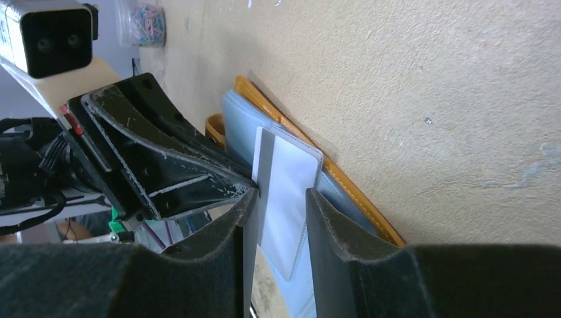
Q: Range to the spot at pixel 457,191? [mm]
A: Roughly 96 millimeters from the viewpoint.
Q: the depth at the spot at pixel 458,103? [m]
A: About 0.092 meters from the camera.
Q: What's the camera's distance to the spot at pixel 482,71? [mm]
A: Roughly 86 millimeters.
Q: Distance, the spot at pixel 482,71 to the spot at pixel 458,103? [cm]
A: ~1.1 centimeters
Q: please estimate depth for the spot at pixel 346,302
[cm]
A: I'd estimate 6.0 centimeters.
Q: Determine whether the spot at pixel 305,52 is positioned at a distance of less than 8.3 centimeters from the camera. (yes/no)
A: No
